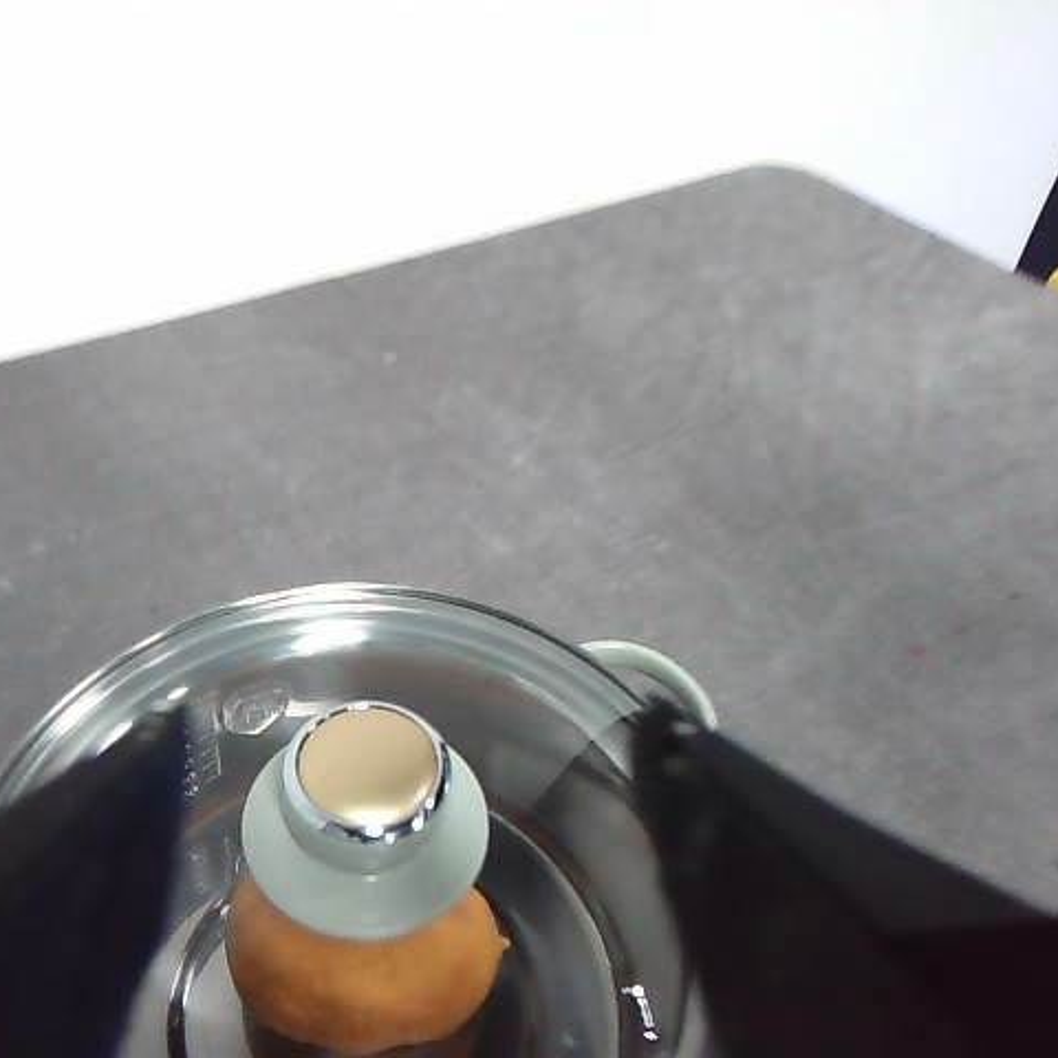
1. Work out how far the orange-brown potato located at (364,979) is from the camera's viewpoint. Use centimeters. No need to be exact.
30 centimeters.
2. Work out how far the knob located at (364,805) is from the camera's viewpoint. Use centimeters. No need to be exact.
27 centimeters.
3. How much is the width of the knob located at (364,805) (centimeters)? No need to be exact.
6 centimeters.
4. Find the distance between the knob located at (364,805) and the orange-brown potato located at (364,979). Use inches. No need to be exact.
3 inches.
